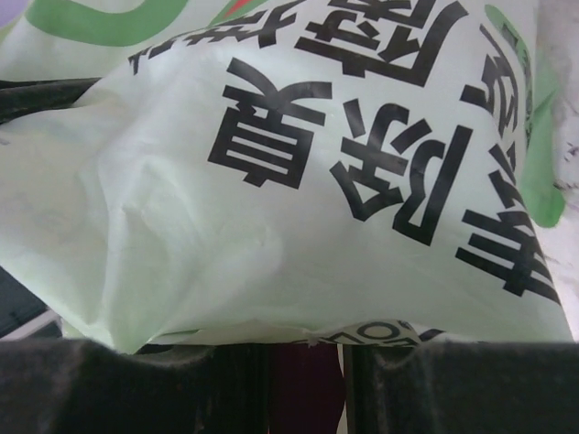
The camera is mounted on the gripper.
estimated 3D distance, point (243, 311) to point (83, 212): 45 millimetres
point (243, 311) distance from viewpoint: 81 millimetres
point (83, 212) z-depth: 95 millimetres
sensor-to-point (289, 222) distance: 81 millimetres
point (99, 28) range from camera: 157 millimetres
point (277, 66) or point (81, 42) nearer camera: Point (277, 66)
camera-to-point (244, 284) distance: 81 millimetres
